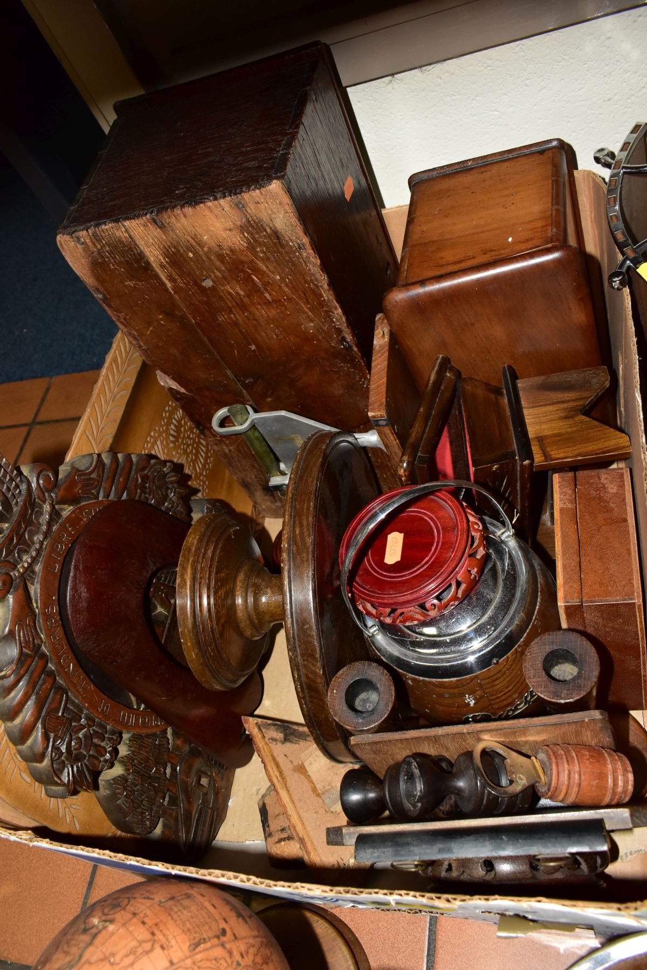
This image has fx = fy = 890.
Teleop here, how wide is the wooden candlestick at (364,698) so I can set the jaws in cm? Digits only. 5.3
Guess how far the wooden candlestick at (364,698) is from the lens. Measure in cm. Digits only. 64.6
